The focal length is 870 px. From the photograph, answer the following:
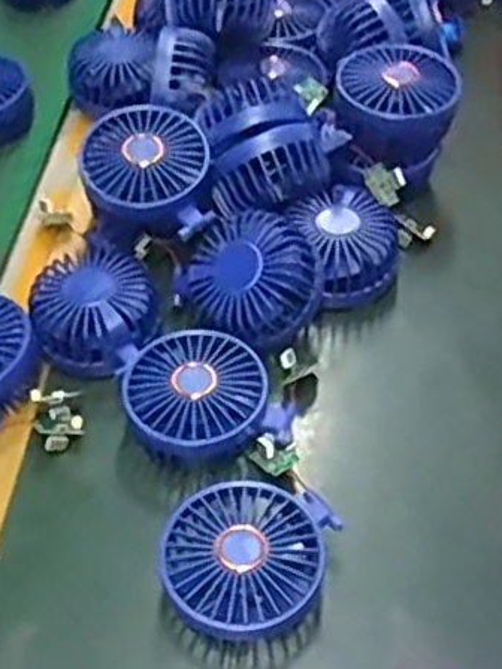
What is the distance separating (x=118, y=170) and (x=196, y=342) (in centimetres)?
12.7

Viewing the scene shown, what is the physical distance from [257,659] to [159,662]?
55 mm

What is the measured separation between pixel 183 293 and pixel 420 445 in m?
0.188

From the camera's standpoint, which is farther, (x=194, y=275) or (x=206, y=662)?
(x=194, y=275)

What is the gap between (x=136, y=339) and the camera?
561 millimetres

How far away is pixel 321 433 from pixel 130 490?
0.128 metres

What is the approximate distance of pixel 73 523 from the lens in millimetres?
514

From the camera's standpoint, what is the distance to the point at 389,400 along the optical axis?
56.9 cm

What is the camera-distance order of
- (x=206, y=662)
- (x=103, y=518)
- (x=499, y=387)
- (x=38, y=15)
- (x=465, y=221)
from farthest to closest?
(x=38, y=15), (x=465, y=221), (x=499, y=387), (x=103, y=518), (x=206, y=662)

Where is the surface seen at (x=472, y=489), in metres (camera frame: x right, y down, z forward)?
(0.136, 0.095, 0.527)

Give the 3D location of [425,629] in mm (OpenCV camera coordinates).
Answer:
(99, 167, 478)

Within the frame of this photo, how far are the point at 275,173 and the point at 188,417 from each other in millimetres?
186

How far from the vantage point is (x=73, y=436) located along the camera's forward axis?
53.8cm

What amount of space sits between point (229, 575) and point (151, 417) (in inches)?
4.51

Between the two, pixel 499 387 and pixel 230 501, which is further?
pixel 499 387

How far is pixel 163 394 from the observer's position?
0.522 metres

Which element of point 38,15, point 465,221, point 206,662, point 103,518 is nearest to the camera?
point 206,662

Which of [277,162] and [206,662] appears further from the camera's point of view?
[277,162]

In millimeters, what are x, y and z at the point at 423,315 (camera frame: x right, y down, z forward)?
(120, -12, 608)

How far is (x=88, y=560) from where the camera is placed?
1.636 ft

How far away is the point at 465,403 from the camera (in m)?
0.562

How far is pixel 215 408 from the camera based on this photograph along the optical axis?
0.519 m

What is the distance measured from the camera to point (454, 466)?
53.8 centimetres
